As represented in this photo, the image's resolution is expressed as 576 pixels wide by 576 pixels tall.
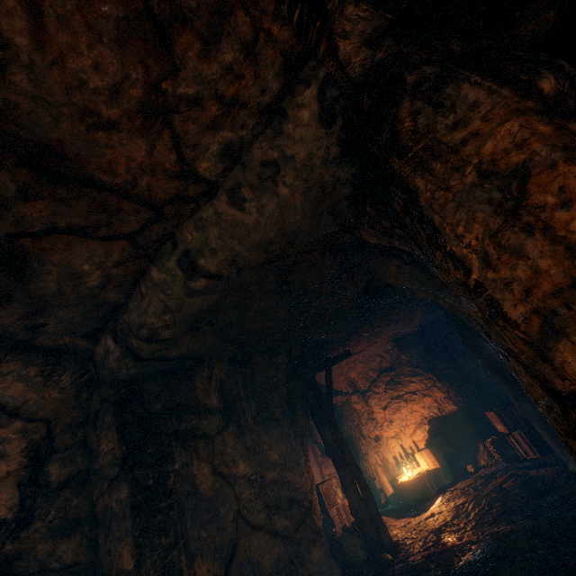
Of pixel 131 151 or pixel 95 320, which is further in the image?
pixel 95 320

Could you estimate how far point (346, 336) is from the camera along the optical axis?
8352 millimetres

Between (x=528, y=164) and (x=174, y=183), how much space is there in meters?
3.34

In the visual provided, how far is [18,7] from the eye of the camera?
2039 mm

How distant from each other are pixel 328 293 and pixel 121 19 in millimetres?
4632

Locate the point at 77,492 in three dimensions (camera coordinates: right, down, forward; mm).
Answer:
(-3415, 3327, 4680)

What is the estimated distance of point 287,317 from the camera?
5730 millimetres

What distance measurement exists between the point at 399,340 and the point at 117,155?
10.4m

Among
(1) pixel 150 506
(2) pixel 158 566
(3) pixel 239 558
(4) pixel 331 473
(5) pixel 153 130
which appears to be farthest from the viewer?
(4) pixel 331 473

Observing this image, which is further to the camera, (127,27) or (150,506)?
(150,506)

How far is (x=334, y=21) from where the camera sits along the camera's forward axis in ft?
8.59

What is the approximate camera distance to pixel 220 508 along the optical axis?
4.89 metres

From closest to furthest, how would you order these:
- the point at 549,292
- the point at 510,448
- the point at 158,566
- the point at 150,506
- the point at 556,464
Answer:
1. the point at 549,292
2. the point at 158,566
3. the point at 150,506
4. the point at 556,464
5. the point at 510,448

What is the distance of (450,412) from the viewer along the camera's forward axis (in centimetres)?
988

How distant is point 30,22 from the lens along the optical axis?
6.92 ft

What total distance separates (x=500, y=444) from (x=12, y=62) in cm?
1170

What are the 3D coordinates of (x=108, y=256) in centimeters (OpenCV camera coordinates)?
(-245, -42, 393)

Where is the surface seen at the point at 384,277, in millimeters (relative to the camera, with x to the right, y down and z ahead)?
(1871, -200, 5570)

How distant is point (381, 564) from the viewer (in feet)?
17.8

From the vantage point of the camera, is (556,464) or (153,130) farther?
(556,464)

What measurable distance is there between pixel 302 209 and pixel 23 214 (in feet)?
10.1

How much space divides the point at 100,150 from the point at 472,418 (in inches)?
462

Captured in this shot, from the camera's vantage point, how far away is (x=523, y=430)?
24.6ft
